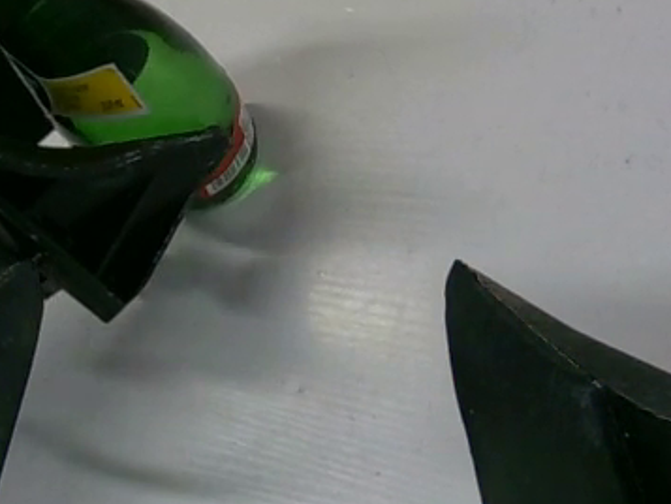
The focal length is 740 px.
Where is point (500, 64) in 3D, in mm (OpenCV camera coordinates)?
(74, -84, 333)

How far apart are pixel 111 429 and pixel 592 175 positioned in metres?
0.238

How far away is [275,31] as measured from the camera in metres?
0.372

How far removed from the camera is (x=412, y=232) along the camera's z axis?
324 millimetres

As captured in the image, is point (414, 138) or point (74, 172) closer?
point (74, 172)

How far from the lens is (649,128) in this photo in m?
0.308

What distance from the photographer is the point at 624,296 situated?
29.4cm

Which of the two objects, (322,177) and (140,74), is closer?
(140,74)

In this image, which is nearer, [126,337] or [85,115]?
[85,115]

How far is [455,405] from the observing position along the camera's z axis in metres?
0.301

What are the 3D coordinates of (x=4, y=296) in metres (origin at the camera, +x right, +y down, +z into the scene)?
(-0.059, 0.008, 0.127)

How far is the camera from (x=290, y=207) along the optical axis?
0.343 m

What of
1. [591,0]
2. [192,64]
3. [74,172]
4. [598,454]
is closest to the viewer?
[598,454]

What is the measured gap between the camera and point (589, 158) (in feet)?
1.021

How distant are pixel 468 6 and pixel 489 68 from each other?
3.5 centimetres

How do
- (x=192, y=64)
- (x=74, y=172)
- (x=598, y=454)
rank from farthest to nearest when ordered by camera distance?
(x=192, y=64)
(x=74, y=172)
(x=598, y=454)

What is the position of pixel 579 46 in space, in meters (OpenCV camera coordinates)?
(0.106, -0.090, 0.325)

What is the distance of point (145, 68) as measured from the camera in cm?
26.1

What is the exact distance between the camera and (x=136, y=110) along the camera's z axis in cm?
26.7

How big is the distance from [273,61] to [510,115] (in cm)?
12.1

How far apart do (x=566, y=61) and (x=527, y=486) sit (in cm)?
25.8

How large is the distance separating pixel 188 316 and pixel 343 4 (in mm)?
172
